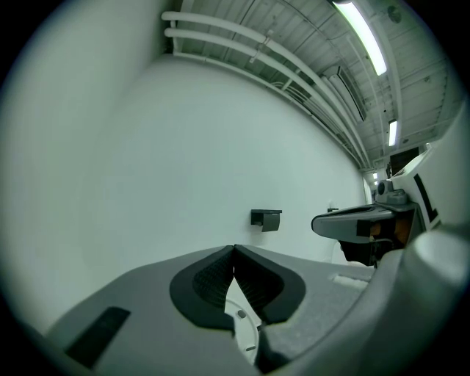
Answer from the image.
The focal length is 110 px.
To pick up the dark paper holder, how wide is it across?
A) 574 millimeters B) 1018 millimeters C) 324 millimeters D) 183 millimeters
D

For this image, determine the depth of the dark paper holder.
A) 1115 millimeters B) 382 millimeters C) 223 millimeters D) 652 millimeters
D

